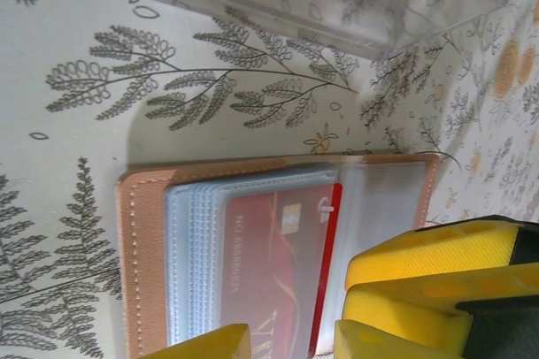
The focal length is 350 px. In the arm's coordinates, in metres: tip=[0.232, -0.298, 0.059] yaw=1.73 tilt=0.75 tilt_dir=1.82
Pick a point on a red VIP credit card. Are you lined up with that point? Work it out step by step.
Red VIP credit card: pixel (276, 229)
Spot straight below the gripper: (233, 294)
Offset right in the picture ~ 0.019 m
Offset up in the picture ~ 0.017 m
Picture right, in the arm's axes = (cos(yaw), sin(yaw)) = (cos(1.73), sin(1.73)) = (-0.159, 0.987)
Picture up, in the arm's axes = (-sin(yaw), cos(yaw)) = (-0.987, -0.159)
Move = offset right * picture right + offset up * picture up = 0.019 * (-0.159, 0.987) + 0.017 * (-0.987, -0.159) = (-0.020, 0.016) m
New position = tip + move = (0.232, -0.298) + (-0.020, 0.016) = (0.212, -0.282) m
Length of the move = sqrt((-0.020)**2 + 0.016**2) = 0.026 m
Lined up (within 0.02 m)? 0.026 >= 0.02, so no
